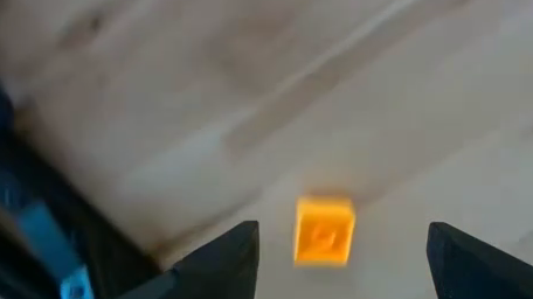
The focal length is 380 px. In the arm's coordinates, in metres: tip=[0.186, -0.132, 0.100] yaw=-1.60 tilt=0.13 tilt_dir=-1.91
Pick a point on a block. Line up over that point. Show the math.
Block: at (323, 233)
Where the gripper would land: (309, 131)
Gap right in the picture ≈ 0.006 m
Gap up in the picture ≈ -0.056 m
Picture right, in the arm's axes = (cos(yaw), sin(yaw)) = (cos(-1.60), sin(-1.60)) = (-0.029, -1.000)
Picture up, in the arm's axes = (-sin(yaw), cos(yaw)) = (1.000, -0.029)
Move = gap right × picture right + gap up × picture up = 0.006 × (-0.029, -1.000) + (-0.056) × (1.000, -0.029) = (-0.056, -0.004) m
Goal = tip + move = (0.186, -0.132) + (-0.056, -0.004) = (0.130, -0.136) m
Distance to move = √((-0.056)² + (-0.004)²) = 0.056 m
Lined up already (within 0.02 m)? 0.056 ≥ 0.02, so no
